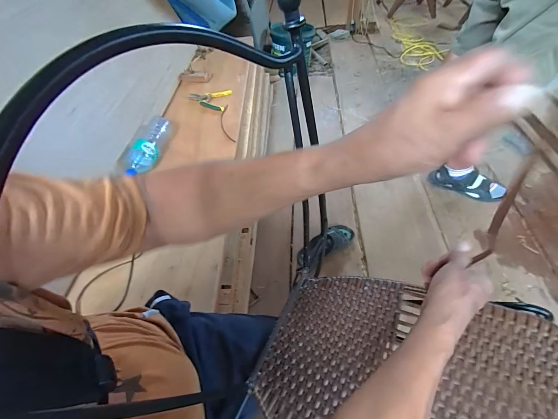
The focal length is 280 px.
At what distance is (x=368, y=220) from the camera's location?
3.844 feet

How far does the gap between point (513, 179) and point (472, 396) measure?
1.250 metres

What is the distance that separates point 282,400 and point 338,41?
2643 millimetres

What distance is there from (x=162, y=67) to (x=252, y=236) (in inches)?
35.58

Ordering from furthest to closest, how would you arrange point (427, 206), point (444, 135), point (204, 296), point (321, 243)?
point (427, 206), point (204, 296), point (321, 243), point (444, 135)

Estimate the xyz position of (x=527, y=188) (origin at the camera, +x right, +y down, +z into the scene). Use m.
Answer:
(1.050, -0.087, 1.167)

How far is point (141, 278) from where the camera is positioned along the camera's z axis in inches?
27.17

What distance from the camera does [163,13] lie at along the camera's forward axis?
4.264 feet

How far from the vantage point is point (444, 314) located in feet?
0.985

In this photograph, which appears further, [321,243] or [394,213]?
[394,213]

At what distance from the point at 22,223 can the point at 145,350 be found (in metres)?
0.214

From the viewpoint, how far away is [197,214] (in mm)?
276

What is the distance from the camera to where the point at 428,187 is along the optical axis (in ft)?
4.103

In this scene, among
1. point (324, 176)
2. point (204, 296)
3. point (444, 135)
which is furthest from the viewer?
point (204, 296)

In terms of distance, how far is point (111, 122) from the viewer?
3.147 feet

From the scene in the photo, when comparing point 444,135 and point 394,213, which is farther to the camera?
point 394,213

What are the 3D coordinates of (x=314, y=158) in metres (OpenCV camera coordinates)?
(0.030, -0.043, 0.230)

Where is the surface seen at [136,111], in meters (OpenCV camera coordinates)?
(-0.539, -0.368, 1.042)

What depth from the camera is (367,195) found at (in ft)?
3.997

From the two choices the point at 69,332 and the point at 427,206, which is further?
the point at 427,206

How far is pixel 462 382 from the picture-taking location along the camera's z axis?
1.271 feet

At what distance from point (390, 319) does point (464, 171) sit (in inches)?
37.96

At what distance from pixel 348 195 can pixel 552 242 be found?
2.445ft
